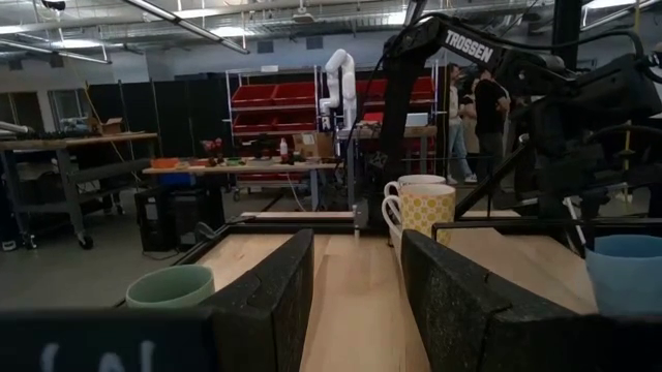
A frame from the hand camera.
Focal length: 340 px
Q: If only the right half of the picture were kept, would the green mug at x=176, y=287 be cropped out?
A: Yes.
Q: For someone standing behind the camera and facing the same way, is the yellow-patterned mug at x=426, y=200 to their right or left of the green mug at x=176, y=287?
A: Right.
